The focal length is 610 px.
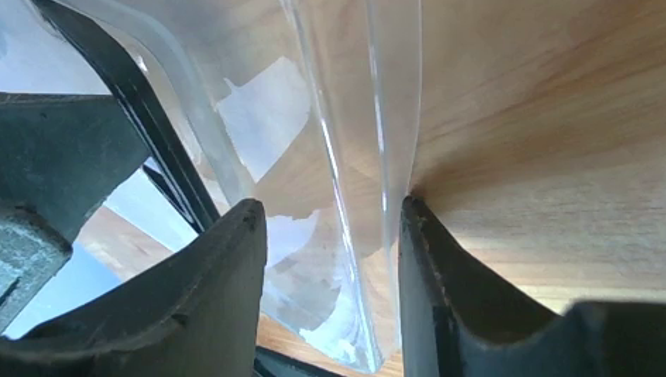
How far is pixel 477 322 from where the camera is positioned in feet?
0.24

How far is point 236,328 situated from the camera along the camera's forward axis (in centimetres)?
11.4

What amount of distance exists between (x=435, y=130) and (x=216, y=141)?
0.318 feet

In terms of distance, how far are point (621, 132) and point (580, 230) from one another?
1.22 inches

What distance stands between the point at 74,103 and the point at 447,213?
9.3 centimetres

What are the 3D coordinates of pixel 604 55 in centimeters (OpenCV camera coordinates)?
(3.7, -1.8, 8.0)

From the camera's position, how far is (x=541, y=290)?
142 millimetres

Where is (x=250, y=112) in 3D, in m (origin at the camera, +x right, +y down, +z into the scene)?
(-0.022, -0.021, 0.162)

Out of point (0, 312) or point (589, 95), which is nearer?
point (589, 95)

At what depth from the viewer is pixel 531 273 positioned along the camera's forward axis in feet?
0.46

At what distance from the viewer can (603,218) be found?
0.353 ft

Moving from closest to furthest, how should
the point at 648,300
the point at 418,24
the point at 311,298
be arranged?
the point at 418,24
the point at 648,300
the point at 311,298

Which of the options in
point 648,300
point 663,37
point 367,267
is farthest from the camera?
point 367,267

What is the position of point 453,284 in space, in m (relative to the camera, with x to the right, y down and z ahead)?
(0.018, 0.014, 0.090)

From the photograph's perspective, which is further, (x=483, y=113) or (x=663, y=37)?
(x=483, y=113)

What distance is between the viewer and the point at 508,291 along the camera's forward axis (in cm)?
8.7

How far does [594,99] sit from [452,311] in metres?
0.04

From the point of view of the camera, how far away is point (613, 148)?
93mm

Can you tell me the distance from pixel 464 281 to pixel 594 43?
1.52 inches

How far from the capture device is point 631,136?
0.290ft

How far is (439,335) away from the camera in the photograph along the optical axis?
0.07m

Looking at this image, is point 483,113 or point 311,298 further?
point 311,298

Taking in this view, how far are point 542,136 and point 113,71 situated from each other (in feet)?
0.33
